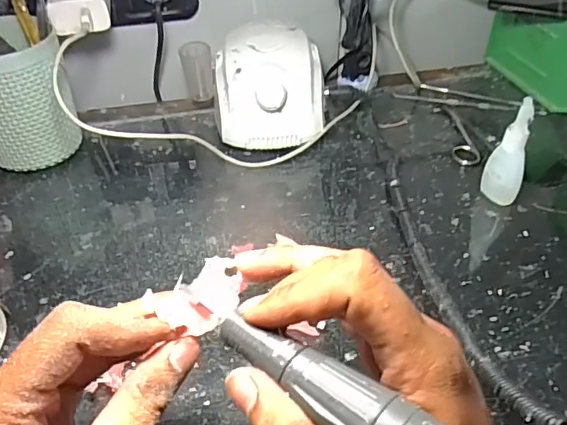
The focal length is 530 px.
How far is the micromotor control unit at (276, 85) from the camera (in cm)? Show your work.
Endpoints: (269, 21), (269, 149)
Physical size ≈ 12.6 cm
Apparent size = 149 − 21 = 128 px
Depth = focal length × physical size ÷ apparent size = 530 × 12.6 ÷ 128 = 52.2 cm
